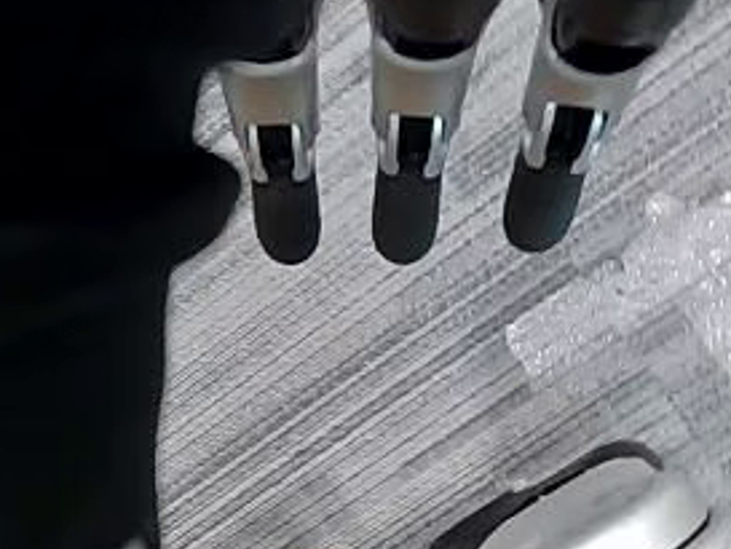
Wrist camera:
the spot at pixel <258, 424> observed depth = 70.2 centimetres.
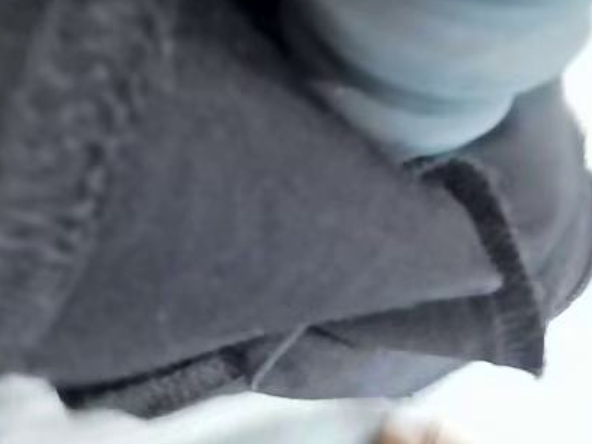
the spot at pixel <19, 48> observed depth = 7.0 centimetres.
